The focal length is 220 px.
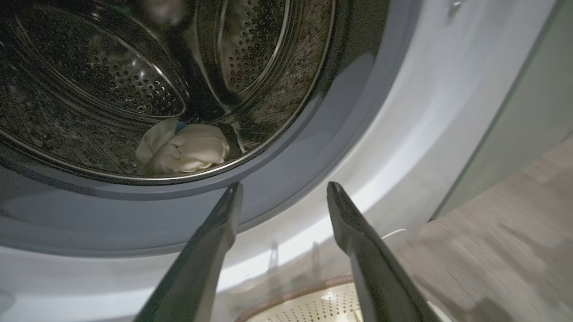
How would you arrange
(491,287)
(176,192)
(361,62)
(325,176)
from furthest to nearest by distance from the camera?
(491,287)
(176,192)
(325,176)
(361,62)

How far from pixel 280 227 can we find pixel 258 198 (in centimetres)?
3.5

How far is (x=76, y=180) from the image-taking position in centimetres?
19.8

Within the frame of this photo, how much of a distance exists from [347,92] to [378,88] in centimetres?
2.8

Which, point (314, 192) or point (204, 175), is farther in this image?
point (204, 175)

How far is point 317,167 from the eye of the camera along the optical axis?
19.0 centimetres

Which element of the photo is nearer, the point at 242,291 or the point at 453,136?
the point at 453,136

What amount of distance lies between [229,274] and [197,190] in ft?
0.330

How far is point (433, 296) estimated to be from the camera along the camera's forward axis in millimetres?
406

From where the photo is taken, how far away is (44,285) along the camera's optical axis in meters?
0.166

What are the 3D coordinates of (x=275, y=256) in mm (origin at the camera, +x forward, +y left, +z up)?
(243, 11, -112)

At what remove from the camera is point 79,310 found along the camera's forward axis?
0.193 m

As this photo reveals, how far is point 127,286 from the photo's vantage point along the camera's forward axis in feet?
0.668

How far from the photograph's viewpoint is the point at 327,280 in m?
0.320

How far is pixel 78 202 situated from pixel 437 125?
311mm

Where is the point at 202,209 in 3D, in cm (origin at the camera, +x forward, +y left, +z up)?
(22.2, 8.4, -5.5)

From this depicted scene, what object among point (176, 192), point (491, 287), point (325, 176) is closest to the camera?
point (325, 176)

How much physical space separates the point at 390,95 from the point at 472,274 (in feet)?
1.650

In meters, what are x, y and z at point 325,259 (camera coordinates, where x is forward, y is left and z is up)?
(0.277, -0.051, -0.132)

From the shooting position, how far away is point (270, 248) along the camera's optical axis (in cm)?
23.3

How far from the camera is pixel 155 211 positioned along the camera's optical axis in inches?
8.45

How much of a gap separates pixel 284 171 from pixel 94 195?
0.179m

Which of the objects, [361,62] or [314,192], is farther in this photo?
[314,192]
